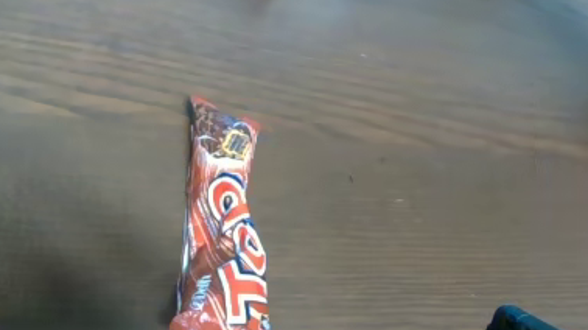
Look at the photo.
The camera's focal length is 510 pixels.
Seen from the camera, which is farther off, the candy bar at (223, 240) or the surface at (567, 290)?
Probably the surface at (567, 290).
checking depth order, the surface at (232, 270) or the surface at (584, 273) nearer the camera?
The closer one is the surface at (232, 270).
Which lies at a shorter distance from the camera: the surface at (372, 0) or the surface at (237, 139)?
The surface at (237, 139), by the look of it.
Please verify whether the lens is less than 4 in from the surface at (10, 245). Return a boolean.
False
the depth at the surface at (420, 195)?
Roughly 15.1 in from the viewpoint.
